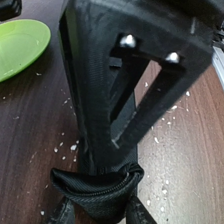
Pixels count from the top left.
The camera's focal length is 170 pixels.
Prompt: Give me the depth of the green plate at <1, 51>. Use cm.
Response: 20.0 cm, roughly.

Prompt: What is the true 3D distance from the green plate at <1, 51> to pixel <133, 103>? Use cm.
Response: That's roughly 20.2 cm.

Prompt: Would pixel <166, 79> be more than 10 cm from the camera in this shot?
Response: no

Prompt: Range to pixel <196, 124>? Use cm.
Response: Looks like 16.7 cm.

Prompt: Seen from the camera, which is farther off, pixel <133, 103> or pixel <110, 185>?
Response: I'd go with pixel <133, 103>.

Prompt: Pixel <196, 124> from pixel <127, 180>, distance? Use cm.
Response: That's roughly 11.9 cm.

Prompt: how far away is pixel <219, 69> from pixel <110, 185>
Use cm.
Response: 25.4 cm

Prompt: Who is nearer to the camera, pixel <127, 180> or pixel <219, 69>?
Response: Going with pixel <127, 180>.

